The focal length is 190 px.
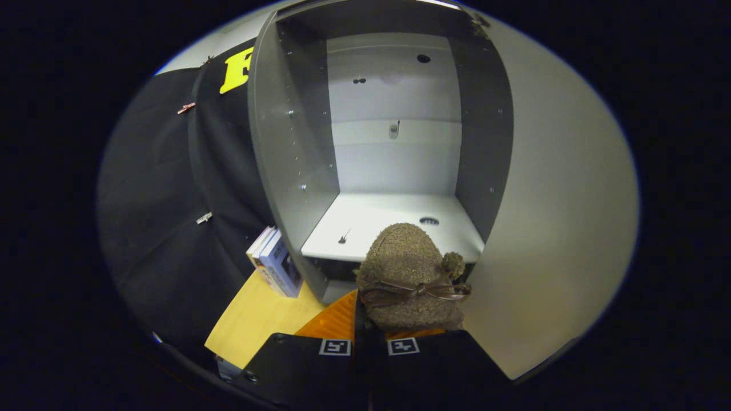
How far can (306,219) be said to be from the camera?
355 mm

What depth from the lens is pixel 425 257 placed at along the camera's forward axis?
13.4 centimetres

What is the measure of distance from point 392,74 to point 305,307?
0.841 metres

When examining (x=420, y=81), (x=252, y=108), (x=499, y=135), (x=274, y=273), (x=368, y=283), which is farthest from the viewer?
(x=274, y=273)

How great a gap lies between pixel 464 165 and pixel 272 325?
79.3 centimetres

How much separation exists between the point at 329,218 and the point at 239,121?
0.675 meters

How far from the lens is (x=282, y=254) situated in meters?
0.501

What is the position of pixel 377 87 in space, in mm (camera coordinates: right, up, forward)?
(21, 384, 390)

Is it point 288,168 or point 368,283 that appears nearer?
point 368,283

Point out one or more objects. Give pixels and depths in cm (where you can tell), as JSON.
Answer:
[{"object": "grey shoe cabinet", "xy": [296, 160], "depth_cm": 31.2}, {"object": "orange mat", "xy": [333, 319], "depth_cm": 9.5}, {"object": "cabinet door", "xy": [559, 216]}, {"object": "fuzzy brown shoe", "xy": [409, 276], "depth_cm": 11.6}, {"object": "light wooden tabletop", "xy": [257, 319], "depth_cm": 44.9}, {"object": "bare white shelf floor", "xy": [376, 222], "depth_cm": 39.9}]

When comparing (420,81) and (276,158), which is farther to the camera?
(420,81)

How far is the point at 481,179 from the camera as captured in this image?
33.8cm

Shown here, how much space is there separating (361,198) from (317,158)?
0.597 feet

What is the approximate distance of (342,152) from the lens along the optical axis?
515mm

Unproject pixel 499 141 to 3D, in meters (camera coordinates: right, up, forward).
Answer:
(0.221, 0.140, 0.239)

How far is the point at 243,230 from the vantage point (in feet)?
2.735

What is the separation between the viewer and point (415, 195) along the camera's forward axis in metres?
0.530

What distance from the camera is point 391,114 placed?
43.2cm
